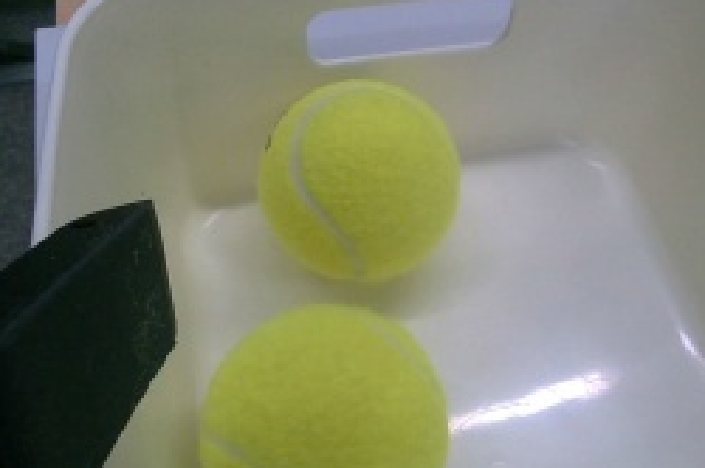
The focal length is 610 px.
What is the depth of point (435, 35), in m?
0.287
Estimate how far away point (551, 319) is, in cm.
22.5
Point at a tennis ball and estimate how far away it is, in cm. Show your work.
Position in the image: (322, 415)
Endpoints: (201, 432), (446, 432)
Apparent span = 446 - 201 = 245 px
Physical span ~ 6.3 cm
Depth = focal length * physical span / apparent span = 610 * 6.3 / 245 = 15.7 cm
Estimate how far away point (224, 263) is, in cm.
22.7
